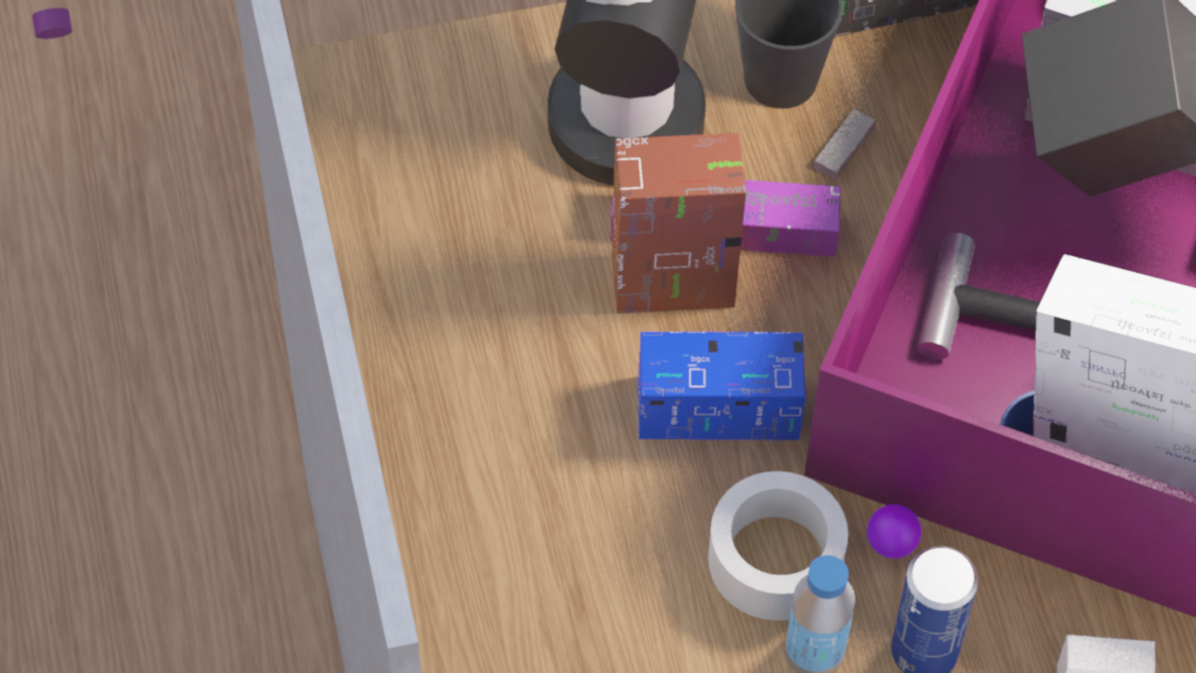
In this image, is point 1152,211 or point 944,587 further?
point 1152,211

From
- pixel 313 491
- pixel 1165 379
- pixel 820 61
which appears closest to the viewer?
pixel 1165 379

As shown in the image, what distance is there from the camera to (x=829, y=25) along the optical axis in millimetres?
2606

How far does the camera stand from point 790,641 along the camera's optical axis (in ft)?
7.696

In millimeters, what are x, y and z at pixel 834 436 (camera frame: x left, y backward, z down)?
(-186, -2389, 78)

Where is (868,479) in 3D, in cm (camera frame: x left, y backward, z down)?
(-21.5, -242.4, 11.3)

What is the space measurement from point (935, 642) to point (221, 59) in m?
1.610

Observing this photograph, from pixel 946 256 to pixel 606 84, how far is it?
319 mm

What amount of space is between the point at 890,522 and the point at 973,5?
548 millimetres

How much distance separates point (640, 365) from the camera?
243.3 centimetres

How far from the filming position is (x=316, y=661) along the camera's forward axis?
127.44 inches

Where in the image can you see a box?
(720, 385)

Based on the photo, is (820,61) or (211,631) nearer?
(820,61)

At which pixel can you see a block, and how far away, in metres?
(845,144), 2.611 metres

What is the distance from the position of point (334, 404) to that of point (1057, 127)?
0.655 meters

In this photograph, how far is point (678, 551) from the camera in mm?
2424

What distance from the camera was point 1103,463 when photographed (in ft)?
7.469

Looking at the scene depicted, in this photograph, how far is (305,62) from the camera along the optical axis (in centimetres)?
266.5

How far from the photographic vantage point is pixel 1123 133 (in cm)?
235.9
